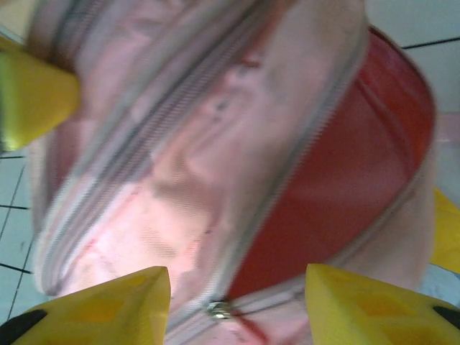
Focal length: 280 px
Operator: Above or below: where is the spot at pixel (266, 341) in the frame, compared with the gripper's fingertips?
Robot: Below.
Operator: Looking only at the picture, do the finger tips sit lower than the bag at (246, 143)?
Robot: Yes.
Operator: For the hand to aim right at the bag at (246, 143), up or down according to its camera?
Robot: Up.
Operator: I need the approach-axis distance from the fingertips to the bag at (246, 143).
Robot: About 33 mm.
